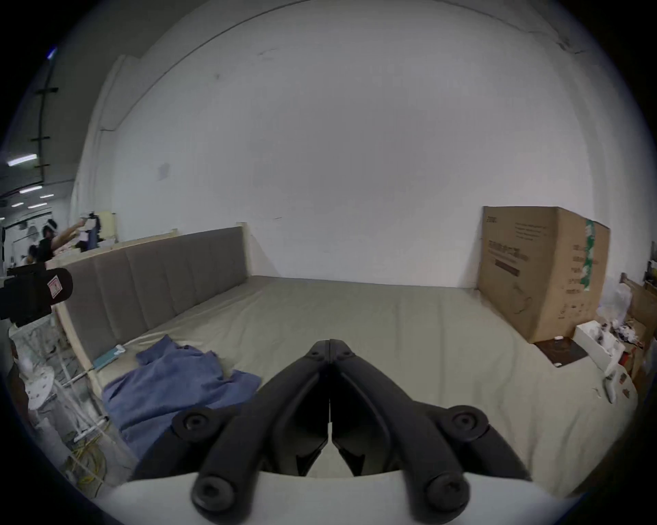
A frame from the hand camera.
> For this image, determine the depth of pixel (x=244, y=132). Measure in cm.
About 109.7 centimetres.
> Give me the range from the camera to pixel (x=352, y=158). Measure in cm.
Looks like 99.3 centimetres.
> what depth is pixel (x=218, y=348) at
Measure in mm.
Depth: 528 millimetres.
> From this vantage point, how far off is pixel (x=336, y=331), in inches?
Estimated at 25.9 inches.
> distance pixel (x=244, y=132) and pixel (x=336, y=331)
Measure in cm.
approx 139.9 centimetres
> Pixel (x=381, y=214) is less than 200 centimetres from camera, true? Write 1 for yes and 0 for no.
1
